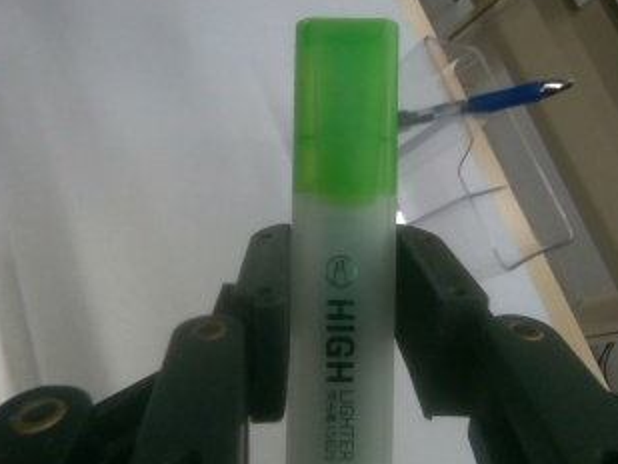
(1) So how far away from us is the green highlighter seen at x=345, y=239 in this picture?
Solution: Approximately 78 millimetres
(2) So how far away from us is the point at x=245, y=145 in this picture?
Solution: Approximately 261 millimetres
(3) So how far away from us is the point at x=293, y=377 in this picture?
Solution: Approximately 81 millimetres
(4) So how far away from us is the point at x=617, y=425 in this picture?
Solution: Approximately 49 millimetres
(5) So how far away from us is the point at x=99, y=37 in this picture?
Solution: Approximately 228 millimetres
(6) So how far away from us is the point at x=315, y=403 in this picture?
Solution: Approximately 80 millimetres
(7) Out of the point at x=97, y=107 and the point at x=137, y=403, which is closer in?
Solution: The point at x=137, y=403
